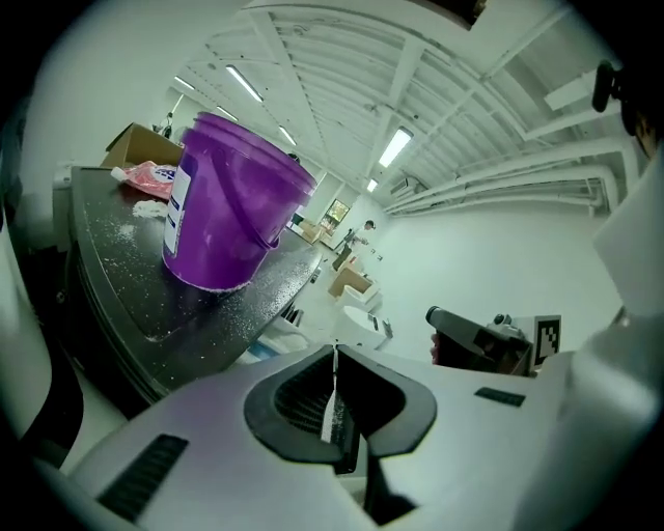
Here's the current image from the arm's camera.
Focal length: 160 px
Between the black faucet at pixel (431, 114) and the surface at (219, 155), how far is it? no black faucet visible
